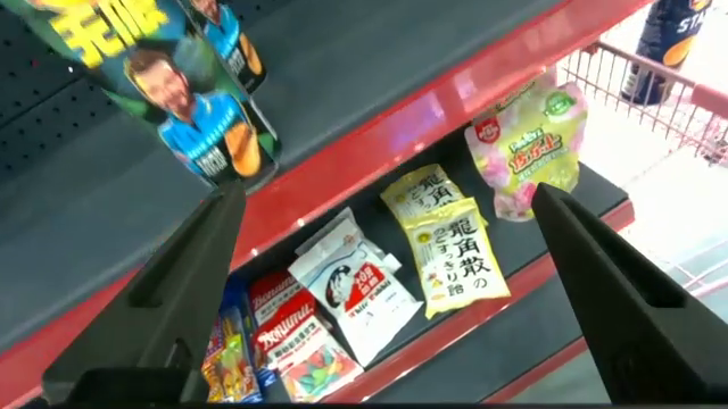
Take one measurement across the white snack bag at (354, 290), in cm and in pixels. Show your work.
Actual span ≈ 20.7 cm
Endpoints: (315, 244), (393, 336)
Span in pixels = sqrt((393 - 315)^2 + (336 - 244)^2) = 121 px
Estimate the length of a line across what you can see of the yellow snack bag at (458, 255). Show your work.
Actual span ≈ 12.2 cm
Endpoints: (417, 267), (489, 246)
Span in pixels = sqrt((489 - 417)^2 + (267 - 246)^2) = 75 px
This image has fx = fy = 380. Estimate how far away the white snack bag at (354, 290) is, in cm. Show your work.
Distance = focal length * actual span / span in pixels = 380 * 20.7 / 121 = 65.0 cm
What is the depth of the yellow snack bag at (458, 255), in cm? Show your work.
Distance = focal length * actual span / span in pixels = 380 * 12.2 / 75 = 61.8 cm
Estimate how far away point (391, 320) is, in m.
0.602
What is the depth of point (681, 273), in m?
0.960
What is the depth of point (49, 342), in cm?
26.8
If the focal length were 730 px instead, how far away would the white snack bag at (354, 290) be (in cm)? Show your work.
Distance = focal length * actual span / span in pixels = 730 * 20.7 / 121 = 124.9 cm
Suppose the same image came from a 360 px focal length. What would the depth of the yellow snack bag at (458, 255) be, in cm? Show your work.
Distance = focal length * actual span / span in pixels = 360 * 12.2 / 75 = 58.6 cm
